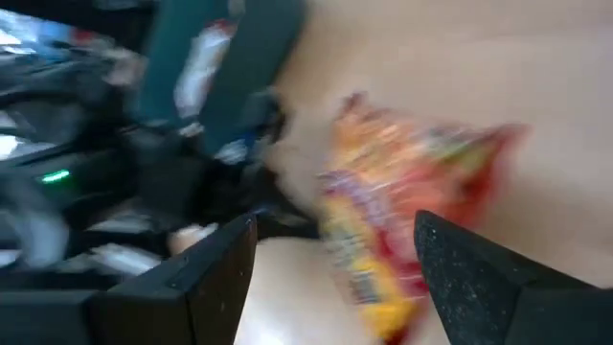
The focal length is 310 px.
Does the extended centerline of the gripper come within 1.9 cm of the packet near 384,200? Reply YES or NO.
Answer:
NO
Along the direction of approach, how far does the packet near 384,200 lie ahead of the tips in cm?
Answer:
6.0
